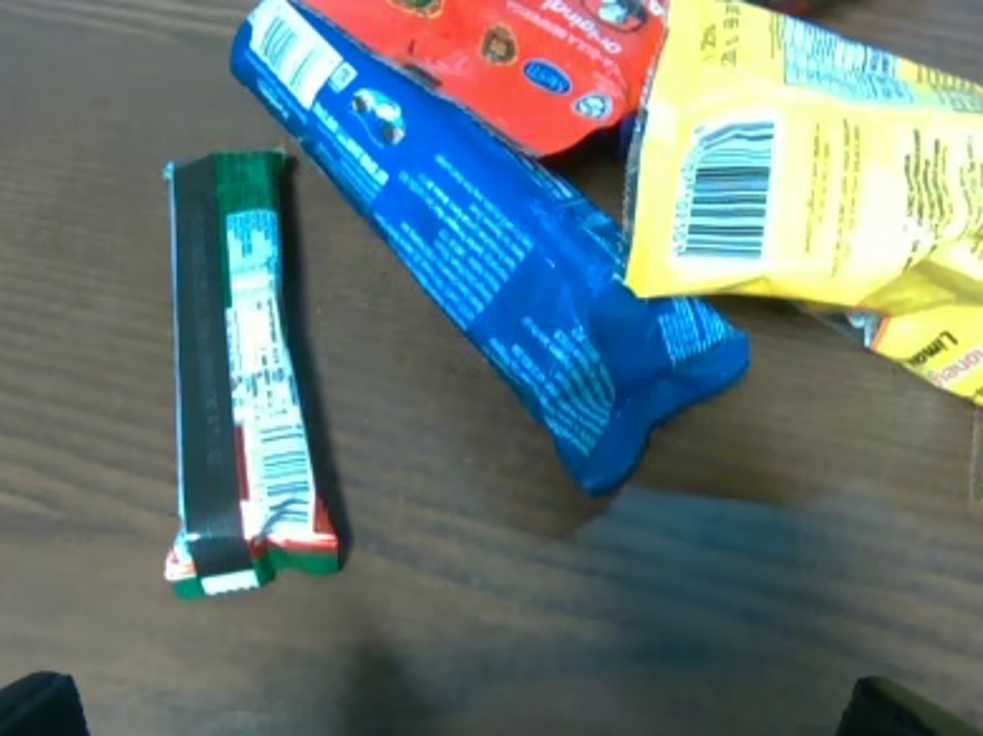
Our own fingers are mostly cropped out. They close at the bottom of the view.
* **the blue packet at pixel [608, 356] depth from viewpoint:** 18.5cm.
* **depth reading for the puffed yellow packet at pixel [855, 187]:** 17.8cm.
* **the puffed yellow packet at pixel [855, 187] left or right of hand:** Right.
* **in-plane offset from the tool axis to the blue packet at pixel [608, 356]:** Right: 3.6cm / up: 0.6cm.
